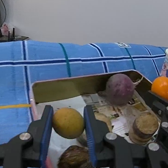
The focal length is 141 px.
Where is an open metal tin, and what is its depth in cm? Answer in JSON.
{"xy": [63, 84], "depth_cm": 21.1}
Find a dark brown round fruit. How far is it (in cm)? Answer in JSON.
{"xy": [75, 162], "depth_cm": 12.1}
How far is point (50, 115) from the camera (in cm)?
10.9
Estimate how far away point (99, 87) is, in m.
0.25
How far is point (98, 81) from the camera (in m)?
0.24
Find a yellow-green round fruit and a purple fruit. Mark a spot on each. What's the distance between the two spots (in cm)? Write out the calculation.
Yellow-green round fruit: pixel (69, 123), depth ≈ 10.6 cm
Purple fruit: pixel (119, 89), depth ≈ 20.6 cm
Offset across the image ≈ 8.0 cm
Depth offset = 20.6 - 10.6 = 10.0 cm
Straight-line distance = √(offset across the image² + depth offset²) = √(8.0² + 10.0²) = 12.8 cm
